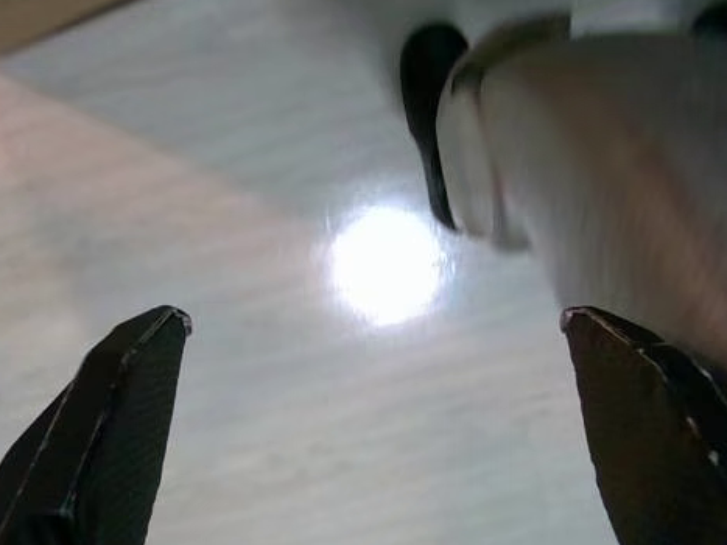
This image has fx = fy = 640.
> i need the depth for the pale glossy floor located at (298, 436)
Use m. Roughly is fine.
It's roughly 0.70 m from the lens.
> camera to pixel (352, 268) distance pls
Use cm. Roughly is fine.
I'd say 64 cm.
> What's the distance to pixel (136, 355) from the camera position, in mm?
It's roughly 84 mm from the lens.
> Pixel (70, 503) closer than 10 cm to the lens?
yes
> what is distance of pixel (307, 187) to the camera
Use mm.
Looks like 608 mm.
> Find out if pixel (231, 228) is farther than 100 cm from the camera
no
